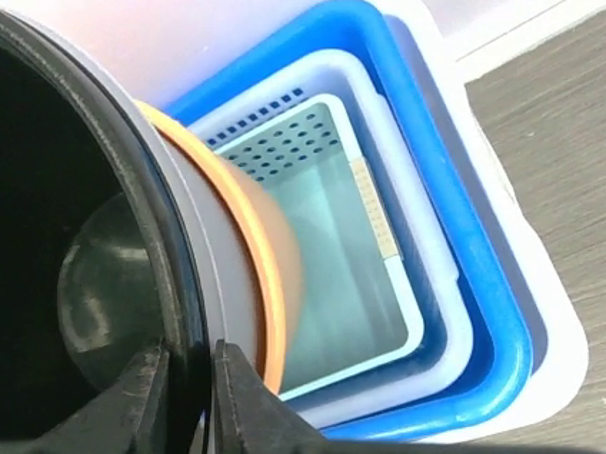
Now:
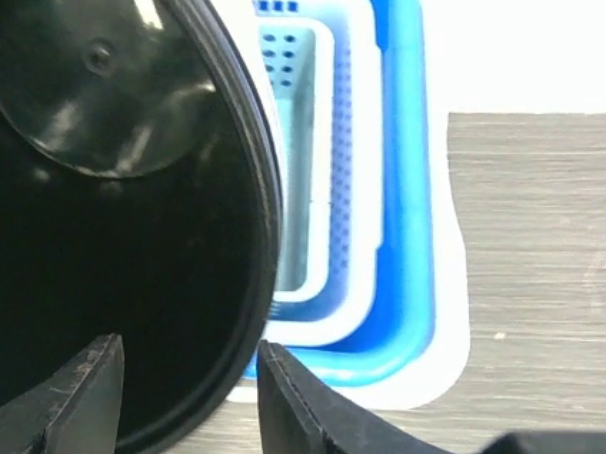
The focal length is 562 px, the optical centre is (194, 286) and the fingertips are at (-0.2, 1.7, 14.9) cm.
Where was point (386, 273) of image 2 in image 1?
[472, 301]
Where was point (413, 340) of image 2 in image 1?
[517, 360]
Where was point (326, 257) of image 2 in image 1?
[416, 305]
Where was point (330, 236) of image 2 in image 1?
[412, 283]
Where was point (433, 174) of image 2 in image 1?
[484, 180]
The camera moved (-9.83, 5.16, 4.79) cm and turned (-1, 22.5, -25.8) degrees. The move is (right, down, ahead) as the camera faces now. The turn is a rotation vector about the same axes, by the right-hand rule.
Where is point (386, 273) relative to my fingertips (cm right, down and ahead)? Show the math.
In image 1: (472, 301)
Lens distortion: small
Corrected for the turn = (472, 301) rotated by (1, -22.5, 25.8) degrees = (210, 352)
Disparity in x = 210 − 386 = -176 px
Pixels from centre = 210 − 194 = 16 px
Depth = (focal length × move right − pixels from centre × move ahead) ÷ disparity = (562 × (-9.83) − 16 × 4.79) ÷ (-176) = (-5524.46 − 76.64) ÷ (-176) = -5601.1 ÷ (-176) = 31.8 cm
Right of the camera = (x − centre x) × depth ÷ focal length = (386 − 194) × 31.8 ÷ 562 = 10.9 cm
Down from the camera = (y − centre y) × depth ÷ focal length = (273 − 286) × 31.8 ÷ 562 = -0.7 cm
From the fingertips = (right, down, depth) − fingertips = (10.9, -0.7, 31.8) − (-0.2, 1.7, 14.9) = (11.1, -2.4, 16.9) cm
Between the fingers? no
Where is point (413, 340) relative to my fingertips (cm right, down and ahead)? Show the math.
In image 1: (517, 360)
Lens distortion: small
Corrected for the turn = (517, 360) rotated by (1, -22.5, 25.8) degrees = (220, 414)
Disparity in x = 220 − 413 = -193 px
Pixels from centre = 220 − 194 = 26 px
Depth = (focal length × move right − pixels from centre × move ahead) ÷ disparity = (562 × (-9.83) − 26 × 4.79) ÷ (-193) = (-5524.46 − 124.54) ÷ (-193) = -5649 ÷ (-193) = 29.3 cm
Right of the camera = (x − centre x) × depth ÷ focal length = (413 − 194) × 29.3 ÷ 562 = 11.4 cm
Down from the camera = (y − centre y) × depth ÷ focal length = (340 − 286) × 29.3 ÷ 562 = 2.8 cm
From the fingertips = (right, down, depth) − fingertips = (11.4, 2.8, 29.3) − (-0.2, 1.7, 14.9) = (11.6, 1.1, 14.4) cm
Between the fingers? no
